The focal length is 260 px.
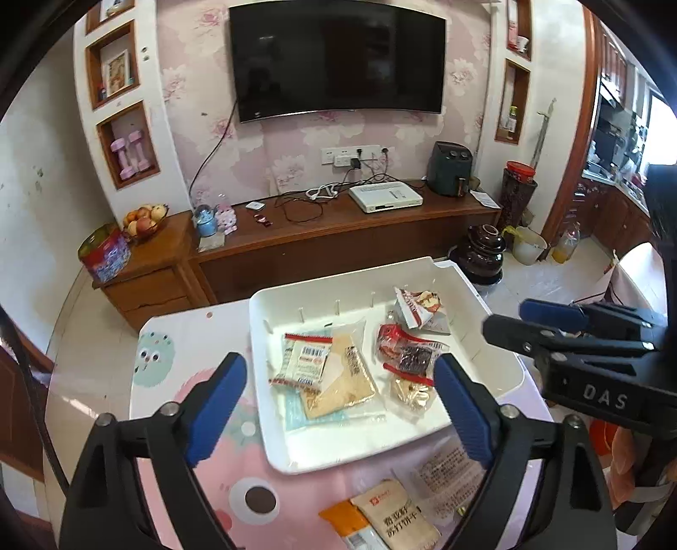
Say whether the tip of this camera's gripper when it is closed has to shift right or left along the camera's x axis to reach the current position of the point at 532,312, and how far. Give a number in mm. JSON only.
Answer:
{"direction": "right", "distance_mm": 144}

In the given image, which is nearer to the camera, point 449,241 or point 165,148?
point 165,148

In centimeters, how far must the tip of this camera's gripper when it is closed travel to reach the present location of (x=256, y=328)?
22.6

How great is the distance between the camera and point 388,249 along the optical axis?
4.386 ft

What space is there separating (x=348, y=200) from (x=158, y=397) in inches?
47.75

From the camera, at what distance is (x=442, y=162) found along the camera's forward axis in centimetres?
124.0

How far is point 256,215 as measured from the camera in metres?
1.231

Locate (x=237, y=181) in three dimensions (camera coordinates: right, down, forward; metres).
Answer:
(-0.527, -0.558, 1.226)

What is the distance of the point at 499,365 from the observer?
0.295 meters

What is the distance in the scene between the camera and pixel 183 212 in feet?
3.621

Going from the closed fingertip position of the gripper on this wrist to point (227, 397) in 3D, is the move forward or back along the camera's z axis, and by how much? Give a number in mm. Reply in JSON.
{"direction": "back", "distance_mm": 38}

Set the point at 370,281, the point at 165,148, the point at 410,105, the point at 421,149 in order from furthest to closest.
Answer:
1. the point at 421,149
2. the point at 410,105
3. the point at 165,148
4. the point at 370,281

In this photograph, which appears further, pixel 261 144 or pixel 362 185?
pixel 362 185

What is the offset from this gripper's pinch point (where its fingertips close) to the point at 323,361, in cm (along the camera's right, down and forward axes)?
(-1.8, 6.5, 20.6)

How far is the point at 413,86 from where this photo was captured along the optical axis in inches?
39.91

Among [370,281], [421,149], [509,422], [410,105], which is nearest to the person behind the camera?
[509,422]

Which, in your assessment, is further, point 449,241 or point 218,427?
point 449,241

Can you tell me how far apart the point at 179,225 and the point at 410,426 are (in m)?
1.191

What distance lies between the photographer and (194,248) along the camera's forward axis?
106.5 cm

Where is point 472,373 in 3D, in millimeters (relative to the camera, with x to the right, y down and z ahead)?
(208, 133, 345)

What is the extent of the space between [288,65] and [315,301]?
1.105 metres

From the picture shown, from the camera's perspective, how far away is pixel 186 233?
40.02 inches

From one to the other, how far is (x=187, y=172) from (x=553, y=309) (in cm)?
146.1

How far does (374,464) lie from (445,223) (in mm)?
1303

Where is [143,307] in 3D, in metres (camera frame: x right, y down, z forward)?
(-0.900, 0.098, 0.962)

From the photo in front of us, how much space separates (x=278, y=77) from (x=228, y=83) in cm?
23.7

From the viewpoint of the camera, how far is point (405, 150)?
1356mm
